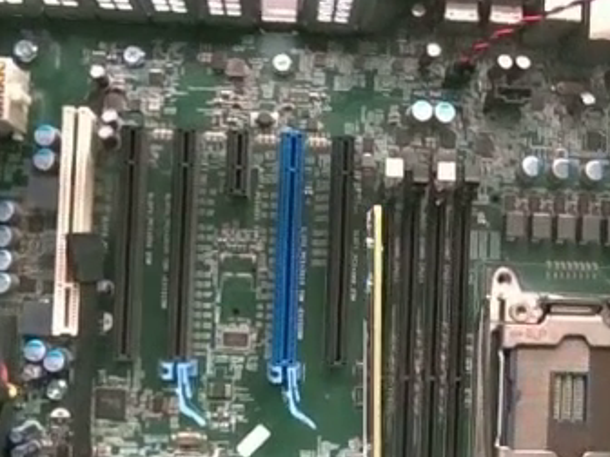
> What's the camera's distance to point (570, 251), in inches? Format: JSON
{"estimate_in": 11.4}
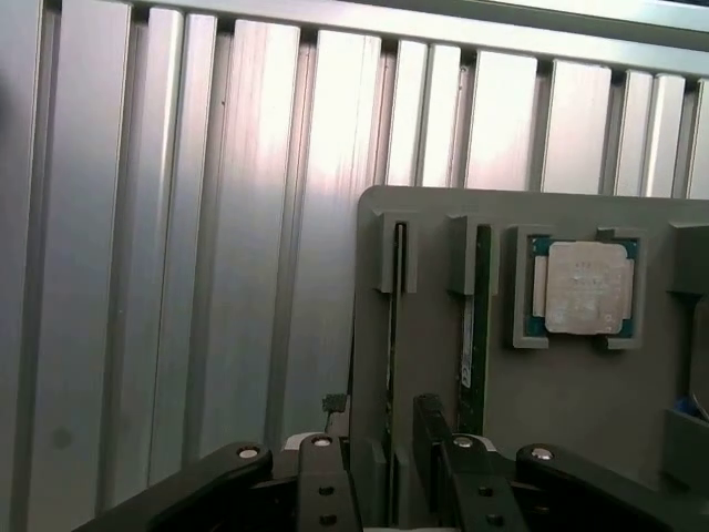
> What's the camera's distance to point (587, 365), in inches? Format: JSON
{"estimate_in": 8.6}
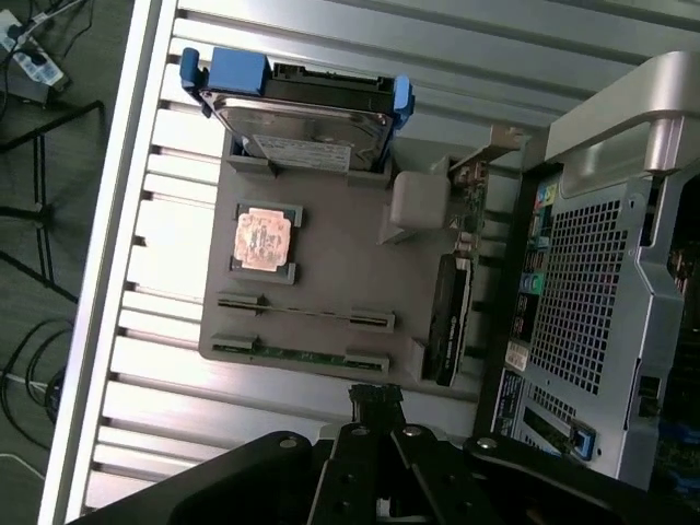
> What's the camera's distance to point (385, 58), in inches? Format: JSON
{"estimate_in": 14.6}
